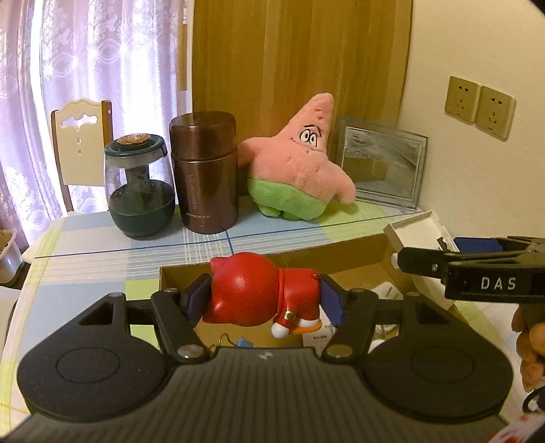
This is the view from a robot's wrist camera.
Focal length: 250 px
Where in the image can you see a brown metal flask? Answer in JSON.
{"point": [205, 177]}

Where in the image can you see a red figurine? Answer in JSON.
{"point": [251, 293]}

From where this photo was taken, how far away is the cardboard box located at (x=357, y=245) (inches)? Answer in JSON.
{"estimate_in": 13.9}

